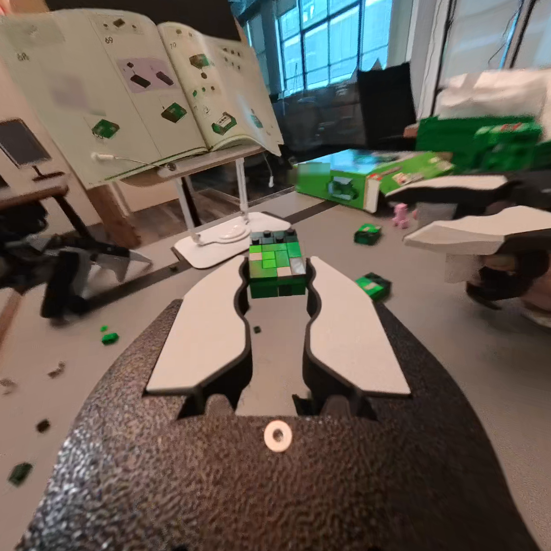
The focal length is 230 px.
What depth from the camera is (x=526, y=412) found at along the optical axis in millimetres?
173

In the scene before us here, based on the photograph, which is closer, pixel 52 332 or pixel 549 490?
pixel 549 490

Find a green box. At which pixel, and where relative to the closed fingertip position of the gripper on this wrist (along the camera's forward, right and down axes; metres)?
(357, 178), offset (0.349, 0.175, -0.197)

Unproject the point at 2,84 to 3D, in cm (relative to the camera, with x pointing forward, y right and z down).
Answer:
(224.2, -264.8, -185.2)

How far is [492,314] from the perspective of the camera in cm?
24.8

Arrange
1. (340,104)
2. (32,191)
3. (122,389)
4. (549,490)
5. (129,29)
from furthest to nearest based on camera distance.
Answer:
(340,104) > (32,191) > (129,29) > (549,490) > (122,389)

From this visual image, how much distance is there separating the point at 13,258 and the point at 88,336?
7.659 feet

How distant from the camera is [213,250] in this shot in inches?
18.09

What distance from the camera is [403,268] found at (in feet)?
1.10

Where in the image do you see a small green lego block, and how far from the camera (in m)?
(275,269), 0.130 m

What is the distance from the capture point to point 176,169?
0.35m

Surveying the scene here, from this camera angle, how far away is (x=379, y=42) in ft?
12.05

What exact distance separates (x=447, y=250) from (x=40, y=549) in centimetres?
21.5

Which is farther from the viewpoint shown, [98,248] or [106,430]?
[98,248]

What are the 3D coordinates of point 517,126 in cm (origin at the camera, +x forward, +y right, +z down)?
(30.9, 32.4, -19.9)

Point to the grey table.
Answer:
(447, 372)

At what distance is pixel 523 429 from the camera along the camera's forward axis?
0.17 meters

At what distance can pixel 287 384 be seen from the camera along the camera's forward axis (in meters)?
0.22

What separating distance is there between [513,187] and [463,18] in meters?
4.72

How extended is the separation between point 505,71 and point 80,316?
91.7cm

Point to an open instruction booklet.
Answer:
(149, 89)
